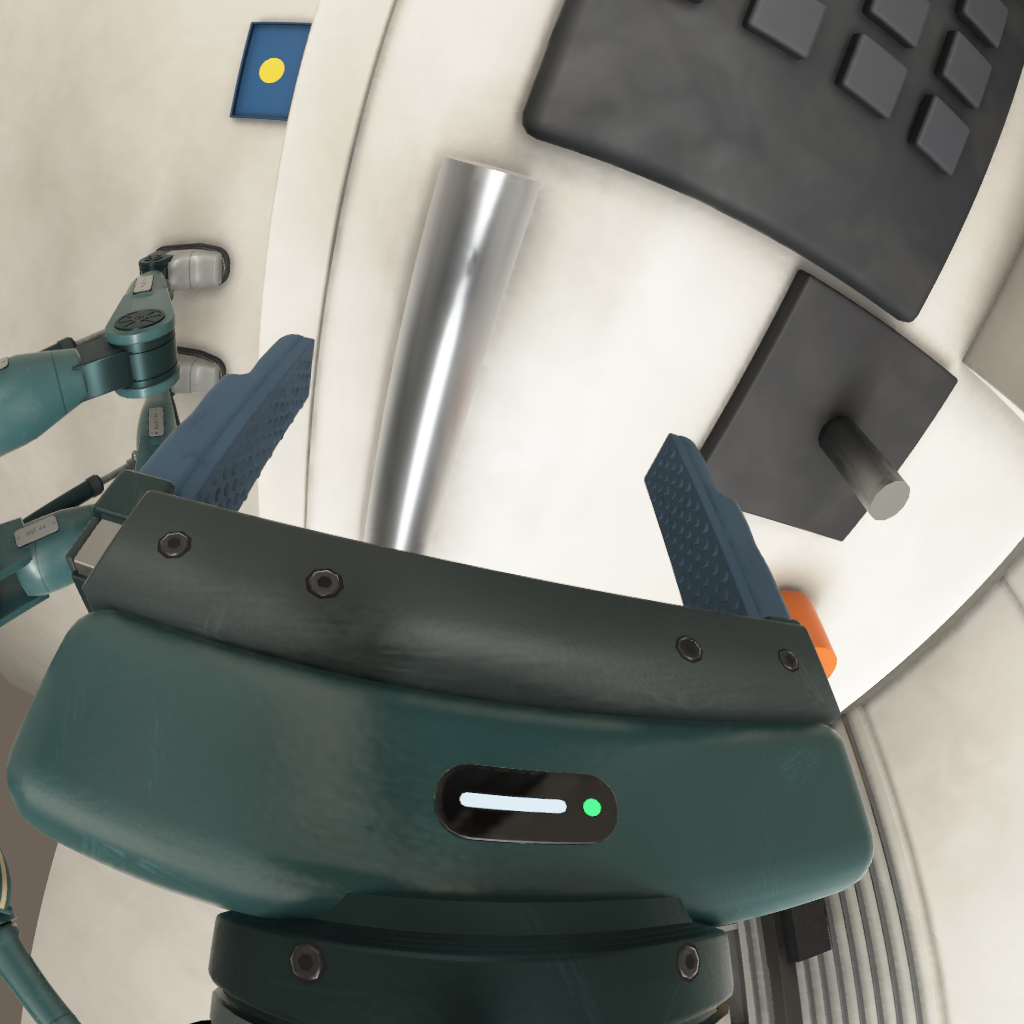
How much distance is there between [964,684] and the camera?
1.446 meters

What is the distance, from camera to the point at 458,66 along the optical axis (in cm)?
13.8

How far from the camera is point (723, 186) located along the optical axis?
0.149 metres

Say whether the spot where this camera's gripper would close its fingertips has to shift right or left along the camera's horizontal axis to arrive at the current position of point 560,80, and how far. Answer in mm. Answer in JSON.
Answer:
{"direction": "right", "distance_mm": 22}

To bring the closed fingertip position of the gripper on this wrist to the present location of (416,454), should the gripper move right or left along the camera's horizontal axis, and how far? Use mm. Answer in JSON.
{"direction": "left", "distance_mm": 33}

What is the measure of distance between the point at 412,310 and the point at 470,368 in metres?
0.031

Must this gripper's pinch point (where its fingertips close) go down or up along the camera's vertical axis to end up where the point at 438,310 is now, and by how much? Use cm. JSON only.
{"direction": "up", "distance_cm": 4.0}

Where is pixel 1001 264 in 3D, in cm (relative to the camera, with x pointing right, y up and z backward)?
(27.2, 13.8, -16.4)

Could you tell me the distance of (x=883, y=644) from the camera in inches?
15.42

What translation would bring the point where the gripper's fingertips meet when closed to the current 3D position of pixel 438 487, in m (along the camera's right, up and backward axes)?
(-0.027, -0.019, -0.077)

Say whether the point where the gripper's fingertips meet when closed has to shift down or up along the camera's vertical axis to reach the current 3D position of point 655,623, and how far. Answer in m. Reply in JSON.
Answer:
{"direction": "down", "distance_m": 0.047}

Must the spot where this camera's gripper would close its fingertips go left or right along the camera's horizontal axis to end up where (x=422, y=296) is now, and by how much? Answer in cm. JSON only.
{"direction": "left", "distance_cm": 2.6}

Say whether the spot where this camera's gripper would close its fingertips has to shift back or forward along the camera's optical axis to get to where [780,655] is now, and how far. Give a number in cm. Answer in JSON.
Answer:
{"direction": "back", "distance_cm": 7.7}

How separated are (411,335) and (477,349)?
0.99 inches

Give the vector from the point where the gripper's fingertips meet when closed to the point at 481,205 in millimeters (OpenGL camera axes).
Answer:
(-4, 68, 6)

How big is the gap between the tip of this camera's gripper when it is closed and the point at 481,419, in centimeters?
9.4

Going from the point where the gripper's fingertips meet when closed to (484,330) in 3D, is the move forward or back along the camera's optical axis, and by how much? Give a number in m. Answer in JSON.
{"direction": "forward", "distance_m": 0.030}

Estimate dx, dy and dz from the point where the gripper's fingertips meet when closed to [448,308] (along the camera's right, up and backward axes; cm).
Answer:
(-1.6, 4.1, -1.8)

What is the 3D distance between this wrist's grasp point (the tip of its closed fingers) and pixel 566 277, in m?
0.087

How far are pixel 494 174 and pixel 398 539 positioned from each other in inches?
6.50
